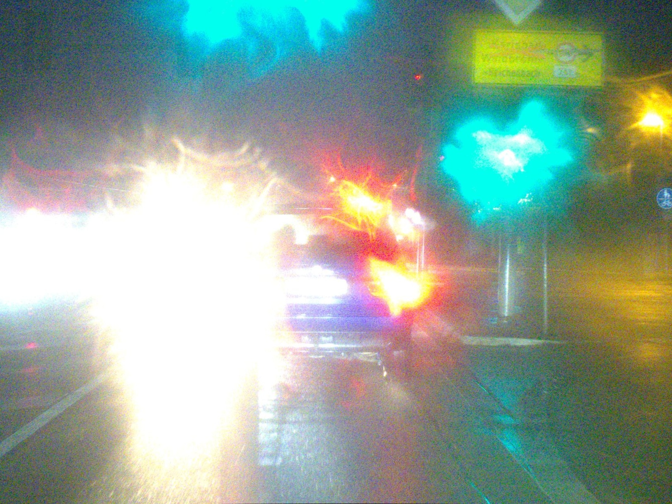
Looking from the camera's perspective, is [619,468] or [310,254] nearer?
[619,468]

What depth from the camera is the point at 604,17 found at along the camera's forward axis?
22695 mm

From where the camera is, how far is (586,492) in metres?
8.37

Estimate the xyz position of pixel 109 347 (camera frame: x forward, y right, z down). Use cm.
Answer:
(1734, -273, 115)

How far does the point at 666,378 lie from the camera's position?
14504 mm

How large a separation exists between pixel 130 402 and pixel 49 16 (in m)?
23.3

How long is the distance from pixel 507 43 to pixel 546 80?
2.78 feet

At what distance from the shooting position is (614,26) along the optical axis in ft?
74.3

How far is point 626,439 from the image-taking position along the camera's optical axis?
1026 centimetres

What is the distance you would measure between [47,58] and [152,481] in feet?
87.7

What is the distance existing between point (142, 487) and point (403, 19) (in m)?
15.5

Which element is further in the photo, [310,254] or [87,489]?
[310,254]

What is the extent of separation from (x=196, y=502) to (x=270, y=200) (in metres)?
4.93

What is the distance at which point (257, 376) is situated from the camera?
40.9 feet

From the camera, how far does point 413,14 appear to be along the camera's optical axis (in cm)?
2287

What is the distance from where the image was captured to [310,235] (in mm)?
12471

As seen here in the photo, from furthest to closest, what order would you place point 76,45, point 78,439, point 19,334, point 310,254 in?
1. point 76,45
2. point 19,334
3. point 310,254
4. point 78,439

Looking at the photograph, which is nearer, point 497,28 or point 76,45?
point 497,28

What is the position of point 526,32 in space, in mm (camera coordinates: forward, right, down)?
(22773, 3017, -3455)

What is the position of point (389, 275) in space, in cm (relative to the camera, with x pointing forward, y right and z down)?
(1251, 47, 20)

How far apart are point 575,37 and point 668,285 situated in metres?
20.8

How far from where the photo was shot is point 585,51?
22.7m

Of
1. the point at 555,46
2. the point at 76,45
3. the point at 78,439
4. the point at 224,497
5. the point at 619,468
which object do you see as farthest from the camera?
the point at 76,45
